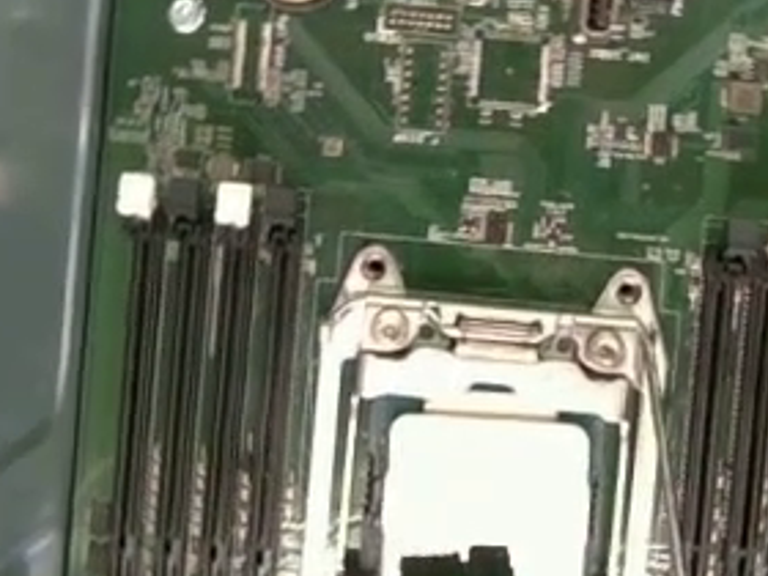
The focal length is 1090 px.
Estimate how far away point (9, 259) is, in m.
0.202
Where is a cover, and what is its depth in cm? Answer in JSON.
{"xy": [486, 338], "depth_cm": 23.4}
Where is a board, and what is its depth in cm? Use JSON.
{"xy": [486, 67], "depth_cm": 23.9}
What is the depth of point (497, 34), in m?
0.239
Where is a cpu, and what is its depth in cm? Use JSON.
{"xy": [486, 489], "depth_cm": 23.1}
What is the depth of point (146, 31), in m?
0.242
